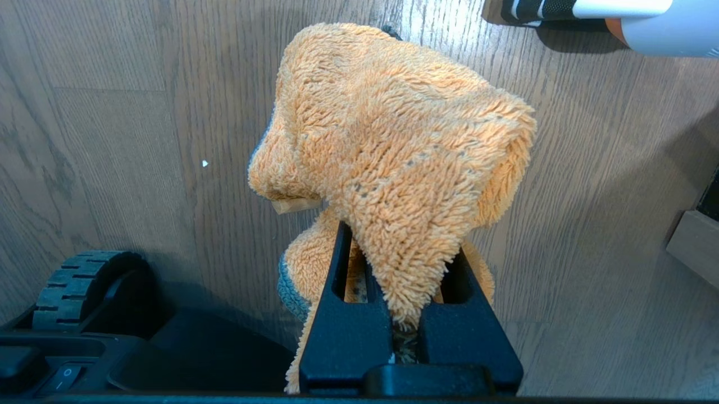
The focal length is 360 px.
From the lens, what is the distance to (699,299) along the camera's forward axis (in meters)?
0.50

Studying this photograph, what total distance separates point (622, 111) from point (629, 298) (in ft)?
0.90

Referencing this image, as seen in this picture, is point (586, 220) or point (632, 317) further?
point (632, 317)

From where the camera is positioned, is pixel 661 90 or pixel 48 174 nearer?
pixel 661 90

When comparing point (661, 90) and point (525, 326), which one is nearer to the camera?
point (661, 90)

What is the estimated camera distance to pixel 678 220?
0.45 m

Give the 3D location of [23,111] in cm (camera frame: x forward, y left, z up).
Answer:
(40.6, 38.0, 10.5)

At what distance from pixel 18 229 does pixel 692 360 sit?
3.262 feet

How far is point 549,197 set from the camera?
437mm

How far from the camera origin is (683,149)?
0.41 meters

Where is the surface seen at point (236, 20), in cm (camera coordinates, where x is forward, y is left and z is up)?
(36.1, 12.3, 18.5)

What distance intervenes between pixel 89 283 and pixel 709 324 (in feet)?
2.69

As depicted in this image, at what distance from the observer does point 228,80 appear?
1.266 ft

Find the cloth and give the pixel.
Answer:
(394, 168)

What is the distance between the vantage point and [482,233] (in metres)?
0.46

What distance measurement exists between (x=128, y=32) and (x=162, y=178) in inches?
6.33

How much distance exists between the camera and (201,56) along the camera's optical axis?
0.38 m

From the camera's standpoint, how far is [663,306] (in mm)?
504
